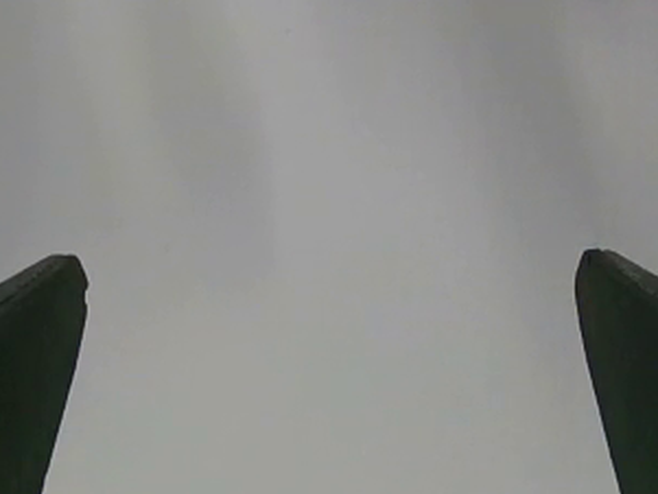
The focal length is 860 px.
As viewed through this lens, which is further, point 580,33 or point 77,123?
point 580,33

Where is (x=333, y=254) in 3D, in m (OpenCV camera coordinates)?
(0.001, 0.003, 0.345)

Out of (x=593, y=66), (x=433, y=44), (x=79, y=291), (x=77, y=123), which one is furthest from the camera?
(x=593, y=66)

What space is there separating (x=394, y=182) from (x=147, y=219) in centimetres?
10.2

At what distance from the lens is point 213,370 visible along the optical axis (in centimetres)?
33.2

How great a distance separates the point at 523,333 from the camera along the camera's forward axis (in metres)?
0.381

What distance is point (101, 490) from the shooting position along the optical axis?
321 millimetres

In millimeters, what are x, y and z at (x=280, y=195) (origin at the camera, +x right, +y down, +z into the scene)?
(-19, -21, 335)

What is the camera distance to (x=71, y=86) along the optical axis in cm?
30.2

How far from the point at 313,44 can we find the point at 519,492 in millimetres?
217

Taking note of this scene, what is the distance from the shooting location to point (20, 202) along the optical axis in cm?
30.0

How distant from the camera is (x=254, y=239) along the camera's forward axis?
33.3 centimetres

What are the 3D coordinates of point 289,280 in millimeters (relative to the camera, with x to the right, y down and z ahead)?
(-16, 13, 340)

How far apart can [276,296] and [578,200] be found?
14.7 cm

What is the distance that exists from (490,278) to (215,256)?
0.122 meters

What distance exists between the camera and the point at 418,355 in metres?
0.363

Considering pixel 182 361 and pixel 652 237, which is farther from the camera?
pixel 652 237

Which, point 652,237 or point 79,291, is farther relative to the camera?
point 652,237

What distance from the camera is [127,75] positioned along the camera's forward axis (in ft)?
1.014

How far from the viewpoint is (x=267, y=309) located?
338mm

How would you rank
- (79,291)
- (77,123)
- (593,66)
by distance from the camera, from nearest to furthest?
(79,291) → (77,123) → (593,66)

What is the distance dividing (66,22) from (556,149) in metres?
0.214

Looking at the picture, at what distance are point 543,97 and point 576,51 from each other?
0.091ft
